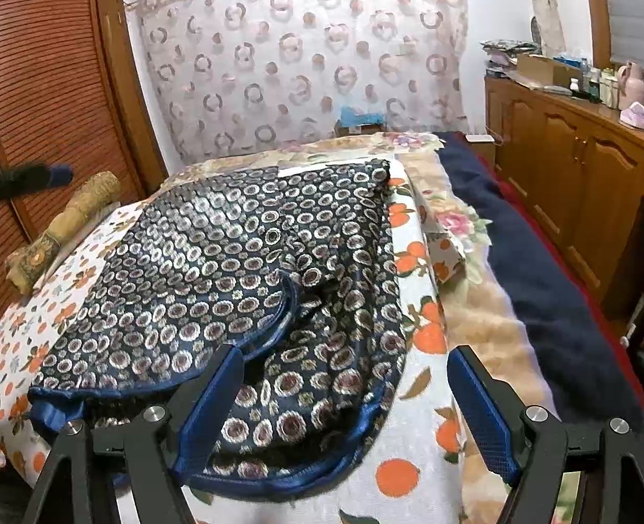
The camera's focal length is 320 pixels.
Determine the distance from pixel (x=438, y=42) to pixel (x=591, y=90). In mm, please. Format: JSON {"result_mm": 979}
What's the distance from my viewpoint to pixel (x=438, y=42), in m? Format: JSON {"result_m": 1.532}
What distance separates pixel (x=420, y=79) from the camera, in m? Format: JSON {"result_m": 1.704}
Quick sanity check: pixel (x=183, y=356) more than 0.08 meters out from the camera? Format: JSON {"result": true}
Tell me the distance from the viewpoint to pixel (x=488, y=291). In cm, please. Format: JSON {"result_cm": 51.6}
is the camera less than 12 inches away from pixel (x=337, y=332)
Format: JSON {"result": true}
